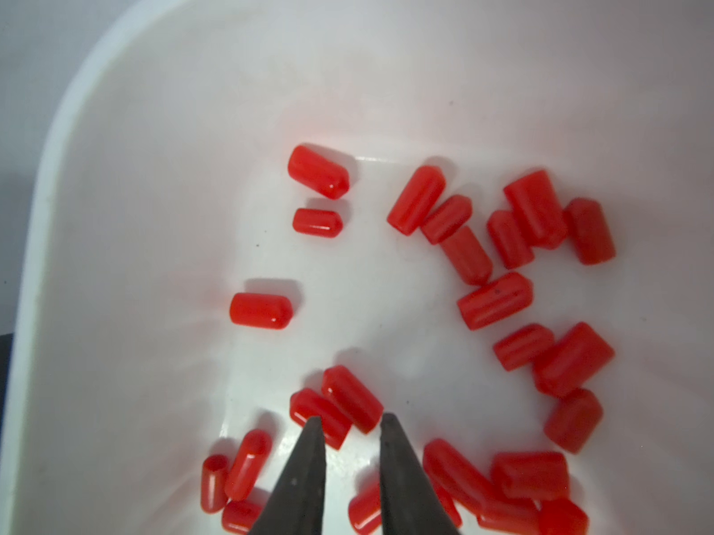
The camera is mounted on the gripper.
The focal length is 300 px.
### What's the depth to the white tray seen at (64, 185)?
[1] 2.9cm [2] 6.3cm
2

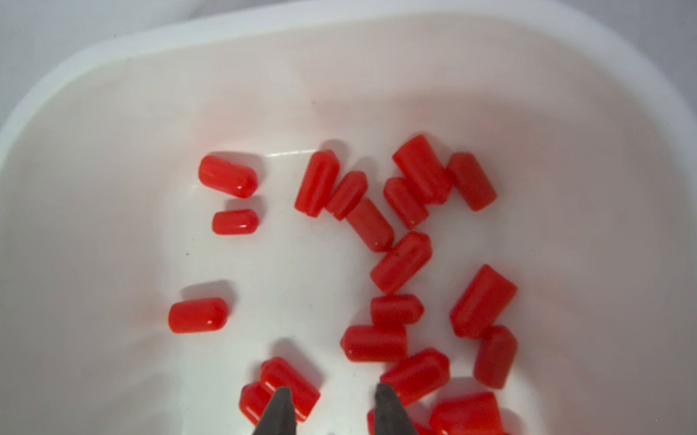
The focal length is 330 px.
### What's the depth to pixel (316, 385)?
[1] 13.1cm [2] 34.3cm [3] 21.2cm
1

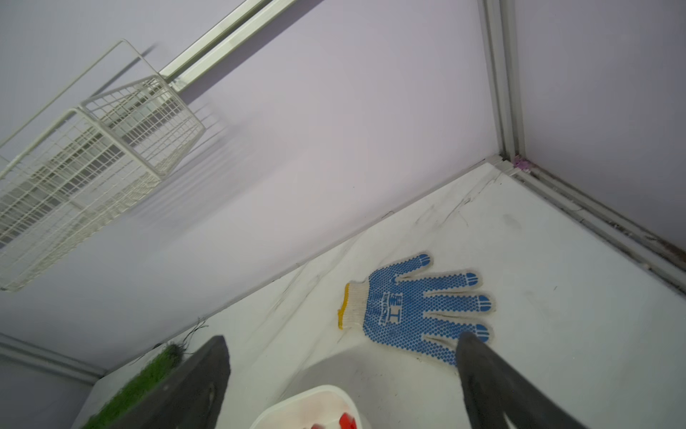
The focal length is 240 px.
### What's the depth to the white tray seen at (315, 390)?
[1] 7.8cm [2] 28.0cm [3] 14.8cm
2

